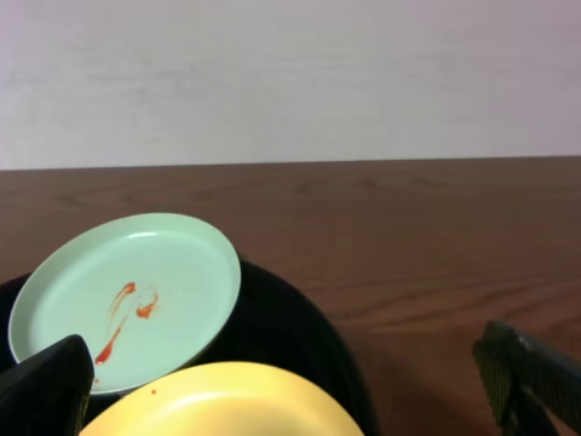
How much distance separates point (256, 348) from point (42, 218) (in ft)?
1.157

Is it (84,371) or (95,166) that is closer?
(84,371)

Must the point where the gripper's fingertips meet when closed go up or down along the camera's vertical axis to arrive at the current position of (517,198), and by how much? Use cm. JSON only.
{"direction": "up", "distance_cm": 6.0}

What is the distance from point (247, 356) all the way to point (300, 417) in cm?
7.0

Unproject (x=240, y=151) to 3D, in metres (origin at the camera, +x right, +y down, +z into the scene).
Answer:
(-0.078, -0.101, 0.601)

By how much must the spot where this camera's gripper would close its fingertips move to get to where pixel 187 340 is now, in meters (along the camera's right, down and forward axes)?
(-0.074, 0.058, 0.198)

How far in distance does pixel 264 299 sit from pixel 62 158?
469 mm

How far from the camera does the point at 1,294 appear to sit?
0.333m

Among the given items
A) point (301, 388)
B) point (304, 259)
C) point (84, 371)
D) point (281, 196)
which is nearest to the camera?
point (84, 371)

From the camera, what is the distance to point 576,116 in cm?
58.1

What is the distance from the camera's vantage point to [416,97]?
565 millimetres

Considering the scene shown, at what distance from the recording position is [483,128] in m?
0.588

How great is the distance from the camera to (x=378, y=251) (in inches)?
16.20

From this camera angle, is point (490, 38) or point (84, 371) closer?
point (84, 371)

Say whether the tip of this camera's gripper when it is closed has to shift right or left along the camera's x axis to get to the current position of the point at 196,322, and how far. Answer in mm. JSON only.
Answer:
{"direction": "left", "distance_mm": 69}

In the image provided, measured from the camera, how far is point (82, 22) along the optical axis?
51.2cm

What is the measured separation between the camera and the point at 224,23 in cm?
51.3

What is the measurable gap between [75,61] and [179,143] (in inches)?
7.09

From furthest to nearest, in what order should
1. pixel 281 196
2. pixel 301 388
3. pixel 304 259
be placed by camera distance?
pixel 281 196 → pixel 304 259 → pixel 301 388

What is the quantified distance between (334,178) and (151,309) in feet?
1.061

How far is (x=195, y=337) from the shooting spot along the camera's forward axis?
0.959 ft

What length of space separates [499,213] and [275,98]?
0.327m

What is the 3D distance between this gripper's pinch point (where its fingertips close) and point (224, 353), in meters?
0.215

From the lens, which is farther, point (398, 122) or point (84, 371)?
point (398, 122)

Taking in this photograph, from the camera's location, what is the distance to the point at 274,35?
0.521 meters

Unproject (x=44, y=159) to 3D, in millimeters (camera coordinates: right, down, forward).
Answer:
(-396, -94, 611)

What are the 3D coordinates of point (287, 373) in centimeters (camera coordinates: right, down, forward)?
(-0.2, 9.9, 24.9)
